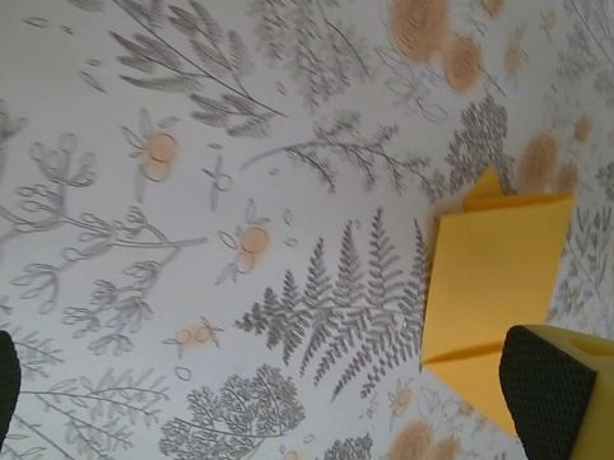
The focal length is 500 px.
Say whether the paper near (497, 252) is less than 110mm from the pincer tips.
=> no
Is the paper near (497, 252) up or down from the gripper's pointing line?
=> down
